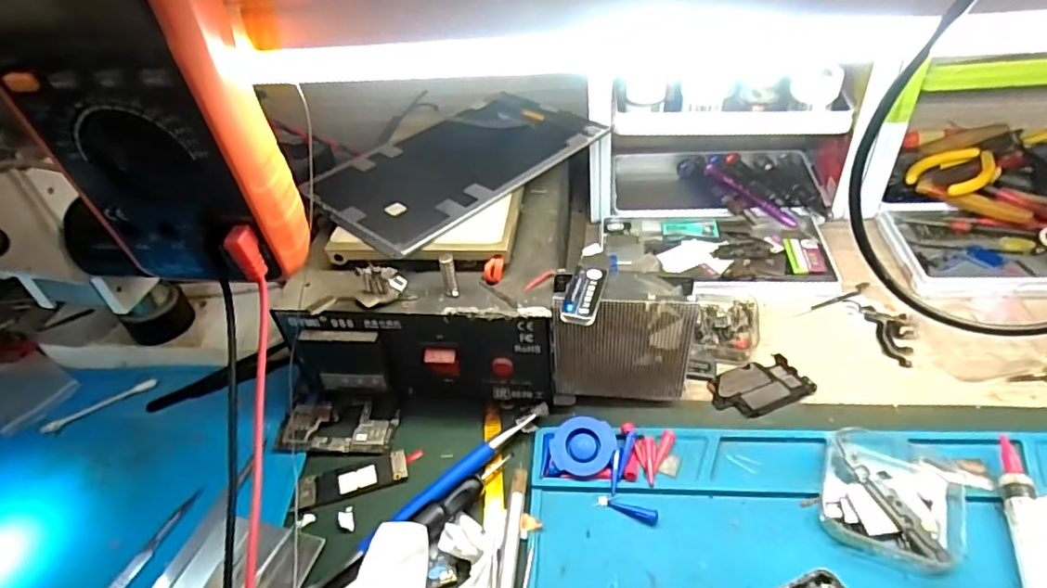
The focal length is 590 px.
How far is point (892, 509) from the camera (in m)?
0.30
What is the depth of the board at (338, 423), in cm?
37.8
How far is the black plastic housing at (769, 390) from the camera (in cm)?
37.9
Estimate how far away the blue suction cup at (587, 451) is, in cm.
34.3
